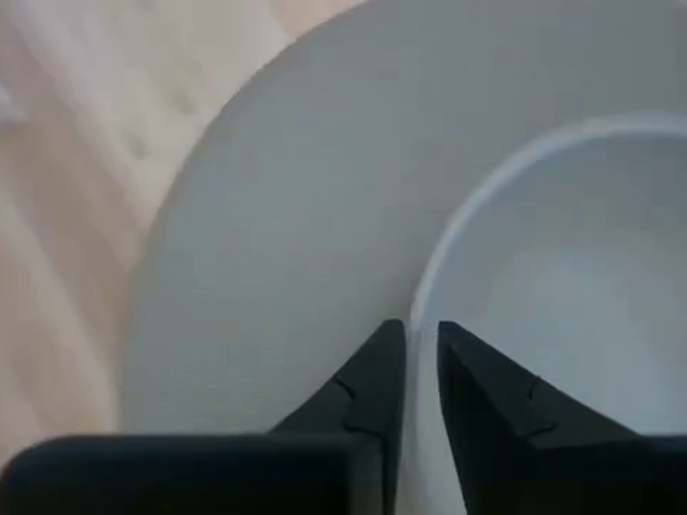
Operator: The grey mat at (262,243): less than 29 centimeters from camera? Answer yes or no.
Robot: Yes
Operator: Is the distance from the camera to pixel (527,375) greater than the distance to pixel (457,80)? Answer yes or no.
Robot: No
Operator: What depth would a depth sensor at the camera report for pixel (534,299)? Answer in cm.
Robot: 14.3 centimeters
Operator: Tell me the depth offset from pixel (372,288) to pixel (576,75). Answer in cm.
Robot: 2.9 centimeters
